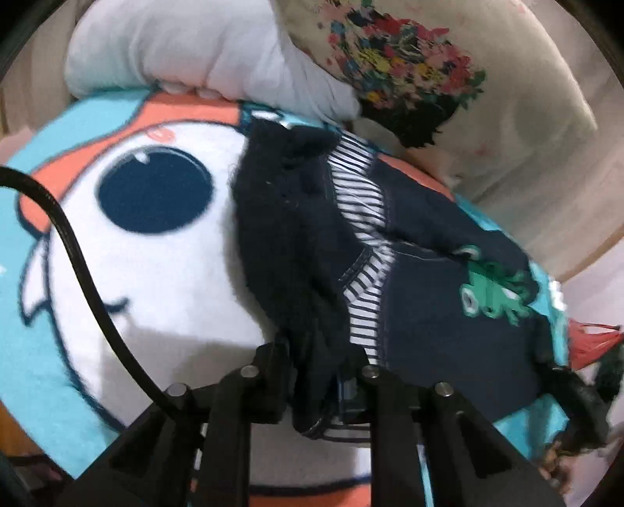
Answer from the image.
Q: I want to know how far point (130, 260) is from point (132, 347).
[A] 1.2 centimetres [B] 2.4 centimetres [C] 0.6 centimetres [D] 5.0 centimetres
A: [D]
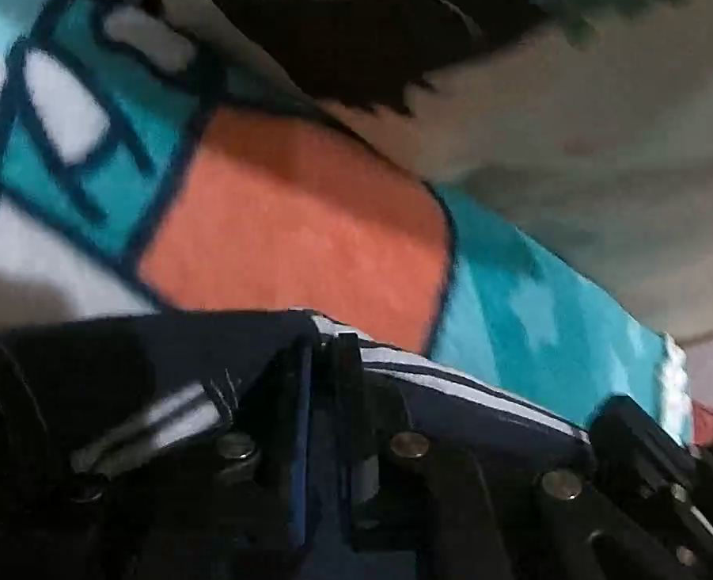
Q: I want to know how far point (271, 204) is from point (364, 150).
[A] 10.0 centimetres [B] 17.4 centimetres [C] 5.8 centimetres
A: [C]
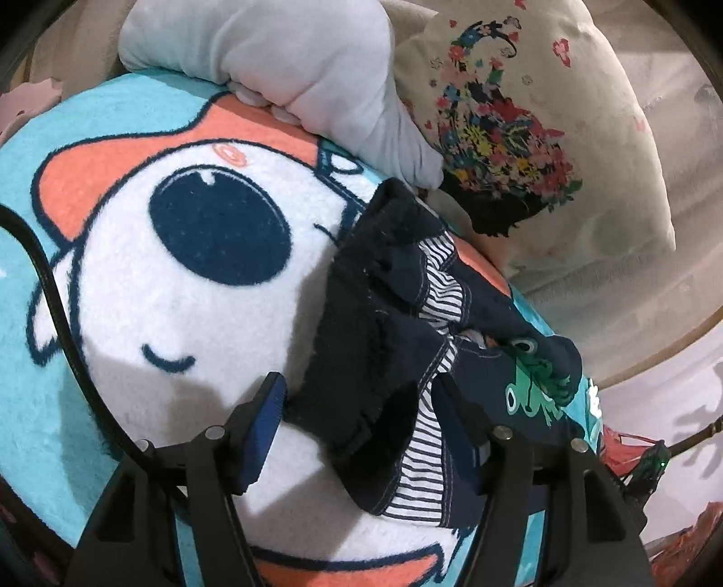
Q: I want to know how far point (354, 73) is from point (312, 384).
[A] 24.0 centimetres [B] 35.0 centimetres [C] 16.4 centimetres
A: [A]
